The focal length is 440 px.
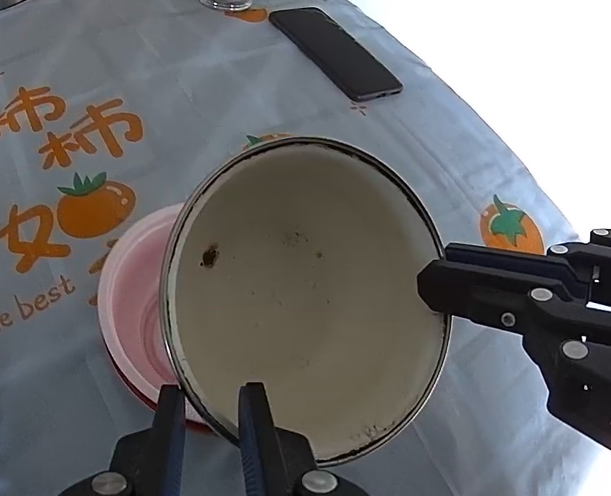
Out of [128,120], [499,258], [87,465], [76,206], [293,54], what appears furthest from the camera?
[293,54]

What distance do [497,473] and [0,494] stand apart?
32.6cm

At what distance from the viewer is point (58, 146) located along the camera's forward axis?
11.89 inches

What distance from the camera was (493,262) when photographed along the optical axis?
0.152 meters

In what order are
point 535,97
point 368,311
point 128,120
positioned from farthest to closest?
1. point 535,97
2. point 128,120
3. point 368,311

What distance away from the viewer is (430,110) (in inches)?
17.71

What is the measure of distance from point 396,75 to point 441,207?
0.183 metres

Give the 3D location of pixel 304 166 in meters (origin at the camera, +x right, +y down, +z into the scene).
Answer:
(0.000, -0.030, 0.161)

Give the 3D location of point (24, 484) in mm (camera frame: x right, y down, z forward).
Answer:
(-151, 133, 183)

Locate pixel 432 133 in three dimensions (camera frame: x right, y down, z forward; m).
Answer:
(0.132, -0.115, 0.427)

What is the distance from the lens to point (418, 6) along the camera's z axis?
144.1cm

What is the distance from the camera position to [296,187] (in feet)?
0.548

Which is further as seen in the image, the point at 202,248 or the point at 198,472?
the point at 198,472

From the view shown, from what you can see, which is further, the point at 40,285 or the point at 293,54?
the point at 293,54

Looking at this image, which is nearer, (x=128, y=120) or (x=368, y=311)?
(x=368, y=311)

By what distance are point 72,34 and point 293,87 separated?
0.789ft

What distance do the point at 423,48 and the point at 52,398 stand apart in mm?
1655

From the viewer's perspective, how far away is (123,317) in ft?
0.650

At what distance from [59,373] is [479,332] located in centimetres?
29.7

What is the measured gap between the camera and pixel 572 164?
1095 mm

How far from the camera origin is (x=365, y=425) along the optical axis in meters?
0.148

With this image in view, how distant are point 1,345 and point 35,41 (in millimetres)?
334

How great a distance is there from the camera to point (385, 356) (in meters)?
0.166
